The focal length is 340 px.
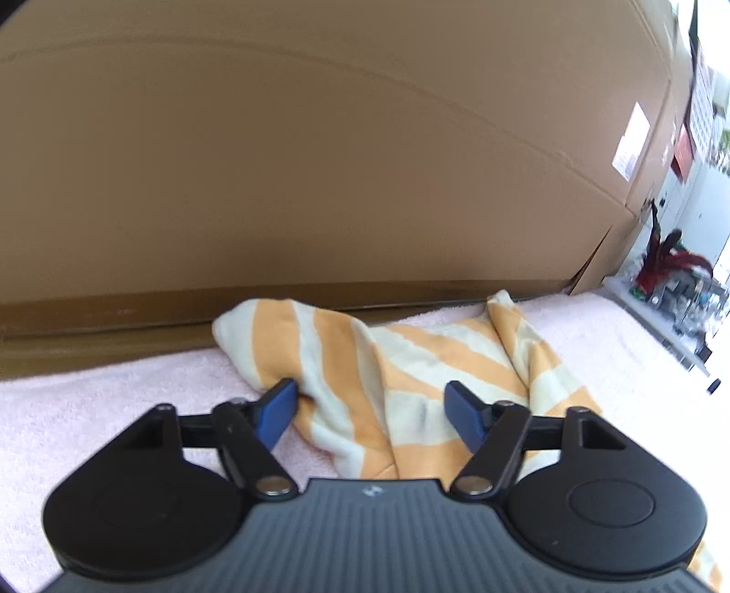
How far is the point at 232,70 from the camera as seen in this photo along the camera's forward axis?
0.390 ft

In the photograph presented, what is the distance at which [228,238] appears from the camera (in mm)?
180

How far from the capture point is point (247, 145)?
148mm

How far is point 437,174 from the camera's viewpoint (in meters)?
0.213

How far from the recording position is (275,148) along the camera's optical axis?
157mm

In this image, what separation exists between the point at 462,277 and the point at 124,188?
27.5cm

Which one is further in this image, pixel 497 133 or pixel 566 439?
pixel 497 133

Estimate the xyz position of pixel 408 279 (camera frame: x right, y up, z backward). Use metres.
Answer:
(0.027, 0.020, -0.277)

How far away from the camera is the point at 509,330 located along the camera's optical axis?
0.264m

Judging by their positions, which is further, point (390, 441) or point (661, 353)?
point (661, 353)

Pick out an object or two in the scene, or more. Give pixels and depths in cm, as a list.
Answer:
- pale pink towel (114, 392): 13.2 cm

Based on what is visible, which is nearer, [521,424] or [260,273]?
[521,424]

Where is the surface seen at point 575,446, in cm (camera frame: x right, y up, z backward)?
(5.0, -3.6, -6.9)

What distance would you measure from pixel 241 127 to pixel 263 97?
18 millimetres

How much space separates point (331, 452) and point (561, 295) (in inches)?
16.24

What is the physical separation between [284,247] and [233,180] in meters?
0.055

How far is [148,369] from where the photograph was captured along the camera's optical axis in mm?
152

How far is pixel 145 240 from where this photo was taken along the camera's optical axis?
153 millimetres
